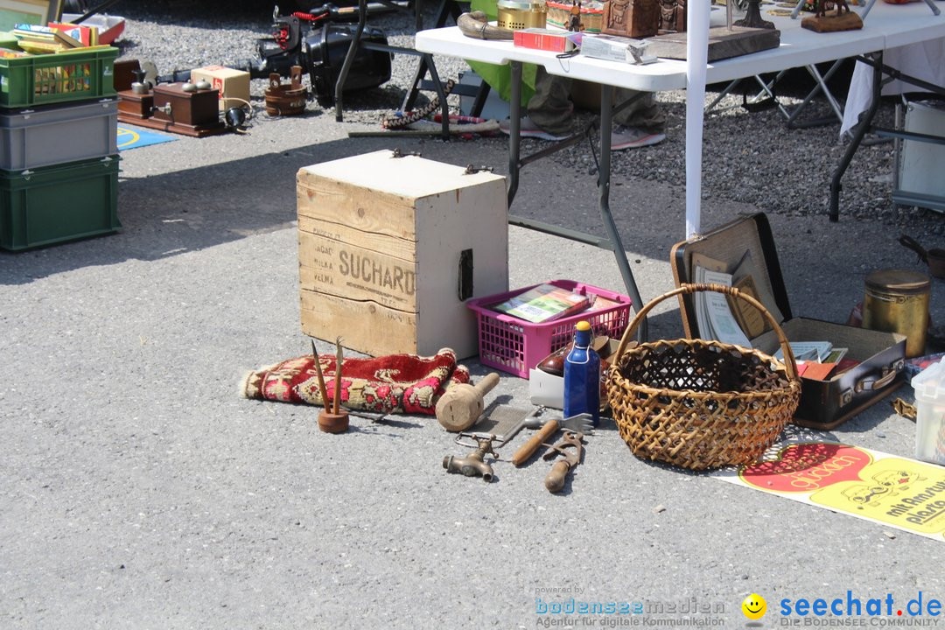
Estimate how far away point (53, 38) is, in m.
5.766
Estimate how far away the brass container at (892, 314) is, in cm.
440.2
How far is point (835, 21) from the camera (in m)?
4.816
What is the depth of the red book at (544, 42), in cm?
442.6
